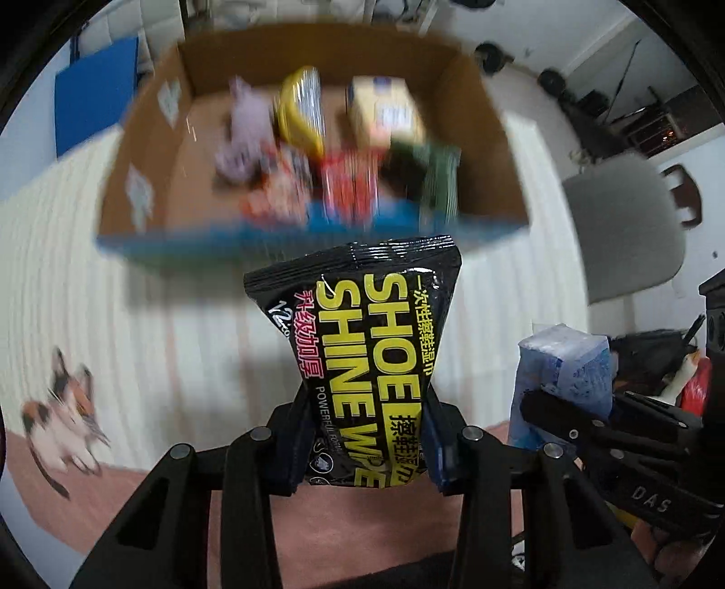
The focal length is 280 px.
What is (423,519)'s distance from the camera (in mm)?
265

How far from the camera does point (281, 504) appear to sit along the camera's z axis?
0.764 feet

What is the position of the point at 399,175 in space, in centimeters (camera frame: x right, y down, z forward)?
(4.0, -14.5, 27.9)

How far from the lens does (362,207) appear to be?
24.5cm

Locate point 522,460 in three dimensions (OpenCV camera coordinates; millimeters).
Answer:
(49, 47, 66)

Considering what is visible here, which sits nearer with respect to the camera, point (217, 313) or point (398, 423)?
point (398, 423)

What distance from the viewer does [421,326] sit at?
3.88 inches

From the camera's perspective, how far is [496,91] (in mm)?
1311

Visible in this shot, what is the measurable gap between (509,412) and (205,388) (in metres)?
0.346

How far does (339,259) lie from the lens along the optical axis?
10.0 centimetres

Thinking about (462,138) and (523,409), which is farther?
(462,138)

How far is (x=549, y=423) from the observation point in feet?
0.364

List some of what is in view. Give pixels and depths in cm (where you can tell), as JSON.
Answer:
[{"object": "blue pack", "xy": [560, 376]}, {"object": "open cardboard box", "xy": [141, 154]}, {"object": "grey chair", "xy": [630, 227]}, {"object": "black shoe shine wipes pack", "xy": [363, 340], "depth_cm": 9.9}, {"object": "striped tablecloth", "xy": [113, 317]}]

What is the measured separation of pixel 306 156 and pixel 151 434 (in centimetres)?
33.7

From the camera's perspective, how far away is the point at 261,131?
22.9 cm

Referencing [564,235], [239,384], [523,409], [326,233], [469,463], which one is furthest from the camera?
[564,235]

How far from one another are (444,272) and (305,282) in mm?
52

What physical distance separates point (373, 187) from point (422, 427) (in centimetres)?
21.8
